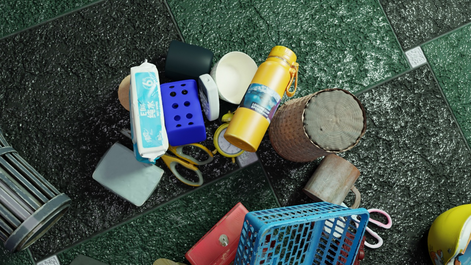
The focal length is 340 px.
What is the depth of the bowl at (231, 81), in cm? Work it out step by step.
Edge pixels: (244, 53), (219, 98)
Physical size across the view ≈ 11.6 cm
Size in the image = √((244 - 219)² + (98 - 53)²) = 51 px
Depth = focal length · physical size / size in the image = 340 · 11.6 / 51 = 77.3 cm
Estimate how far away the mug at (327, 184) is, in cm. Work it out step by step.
Edge pixels: (302, 190), (358, 190)
Physical size across the view ≈ 12.6 cm
Size in the image = 358 - 302 = 56 px
Depth = focal length · physical size / size in the image = 340 · 12.6 / 56 = 76.5 cm
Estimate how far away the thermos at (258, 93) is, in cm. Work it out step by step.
Edge pixels: (292, 50), (240, 148)
Physical size across the view ≈ 23.7 cm
Size in the image = √((292 - 240)² + (148 - 50)²) = 111 px
Depth = focal length · physical size / size in the image = 340 · 23.7 / 111 = 72.6 cm
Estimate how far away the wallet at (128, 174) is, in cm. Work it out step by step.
Edge pixels: (101, 158), (154, 191)
Physical size across the view ≈ 13.7 cm
Size in the image = √((154 - 101)² + (191 - 158)²) = 62 px
Depth = focal length · physical size / size in the image = 340 · 13.7 / 62 = 75.1 cm
